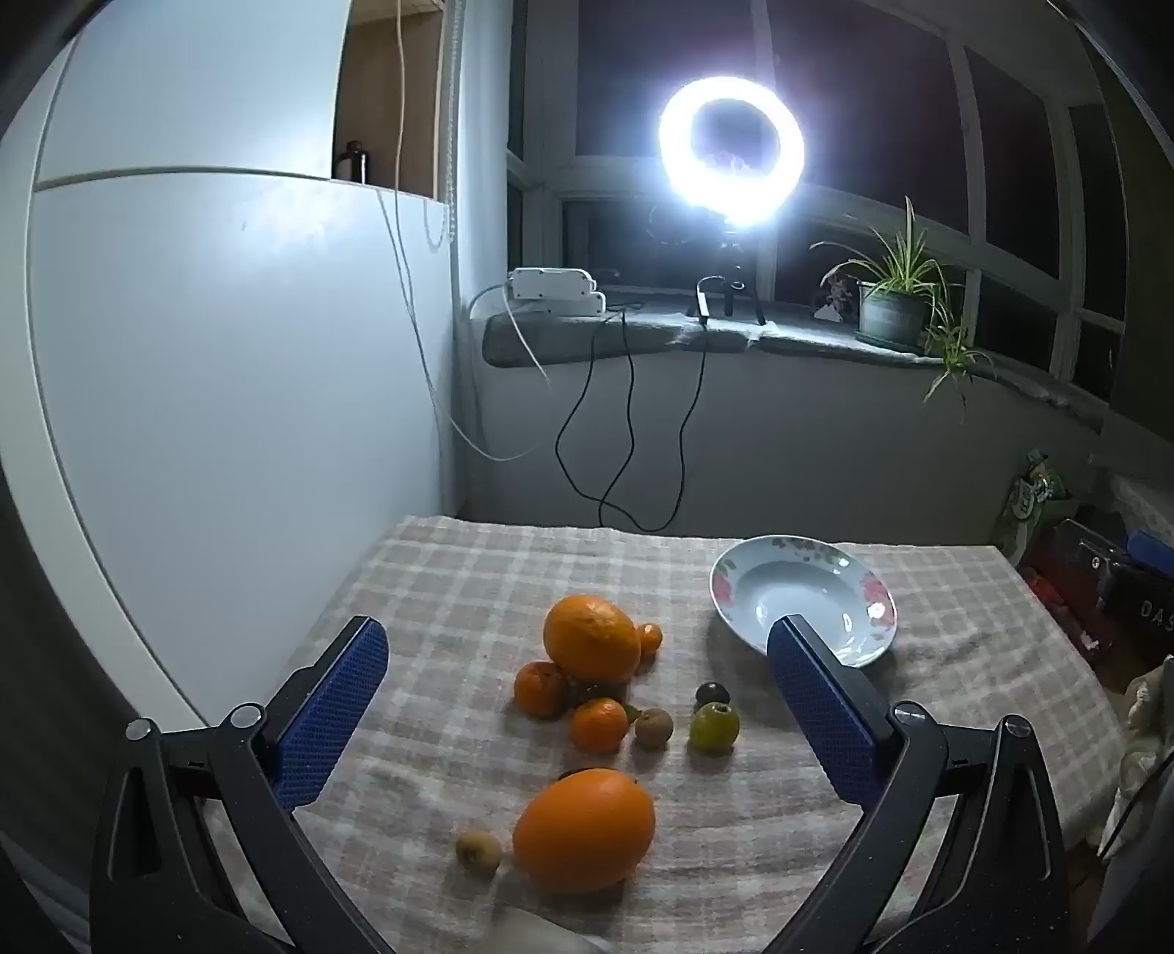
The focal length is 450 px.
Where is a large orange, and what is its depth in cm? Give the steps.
Location: (593, 641)
Edges: (543, 638), (639, 638)
Span in pixels = 639 - 543 = 96 px
Real span ~ 6.6 cm
Depth = focal length * real span / span in pixels = 450 * 6.6 / 96 = 30.9 cm
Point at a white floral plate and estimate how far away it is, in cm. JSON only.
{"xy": [764, 581], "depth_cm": 39.9}
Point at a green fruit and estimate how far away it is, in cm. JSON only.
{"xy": [715, 726], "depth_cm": 25.2}
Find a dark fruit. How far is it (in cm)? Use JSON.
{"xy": [711, 690], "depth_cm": 28.7}
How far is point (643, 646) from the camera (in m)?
0.33
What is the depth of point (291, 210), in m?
0.28
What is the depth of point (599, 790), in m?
0.19
